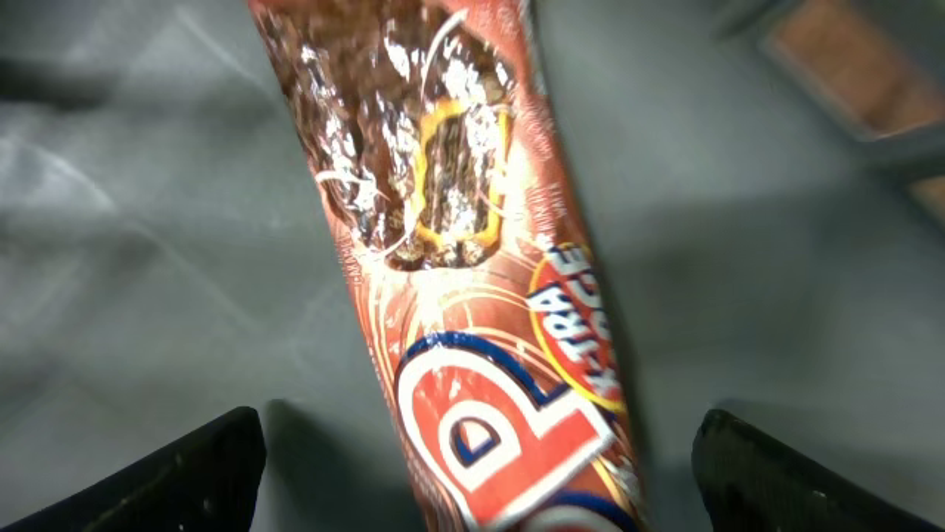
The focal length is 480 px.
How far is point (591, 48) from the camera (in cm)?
9.5
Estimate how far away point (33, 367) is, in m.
0.098
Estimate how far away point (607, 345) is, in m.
0.087
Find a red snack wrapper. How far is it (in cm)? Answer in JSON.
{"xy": [408, 73], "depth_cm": 8.1}
